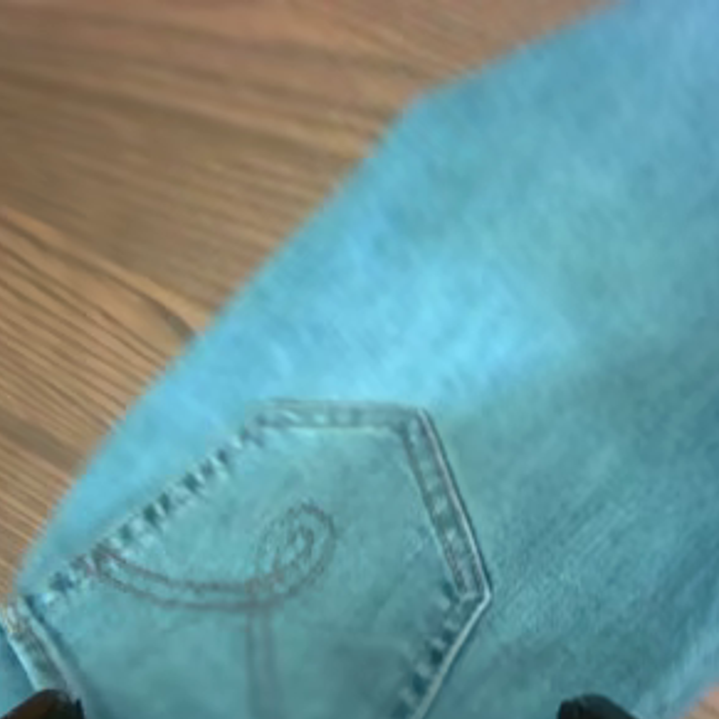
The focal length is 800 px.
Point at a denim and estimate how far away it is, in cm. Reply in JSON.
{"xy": [695, 280], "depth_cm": 24.9}
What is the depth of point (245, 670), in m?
0.268
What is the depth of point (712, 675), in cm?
27.0
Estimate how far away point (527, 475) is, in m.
0.261
